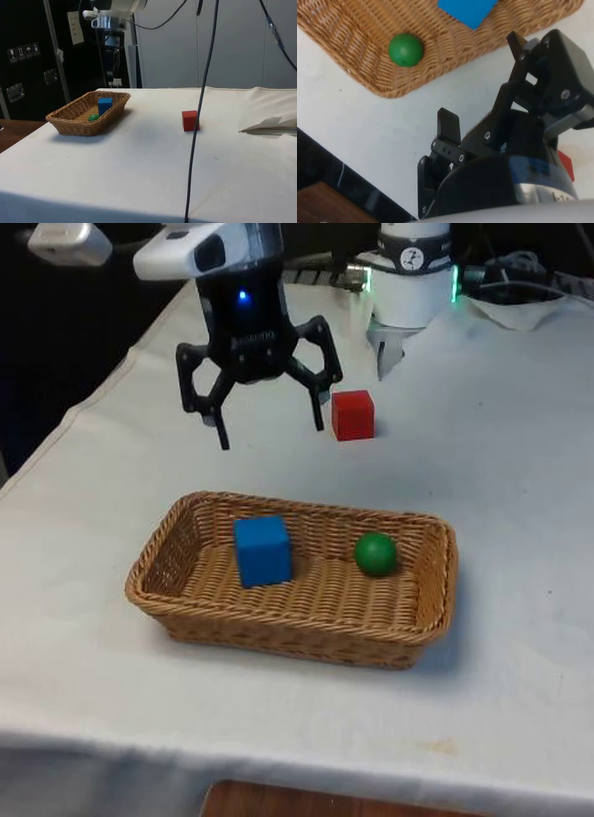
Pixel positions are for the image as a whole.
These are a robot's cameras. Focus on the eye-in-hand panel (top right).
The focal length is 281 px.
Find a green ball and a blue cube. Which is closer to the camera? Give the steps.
Green ball: at (406, 49), depth ≈ 34.9 cm
Blue cube: at (468, 10), depth ≈ 28.6 cm
Compare the depths: 28.6 < 34.9
Answer: blue cube
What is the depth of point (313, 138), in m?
0.591
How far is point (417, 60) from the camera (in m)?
0.363
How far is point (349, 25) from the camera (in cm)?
37.6
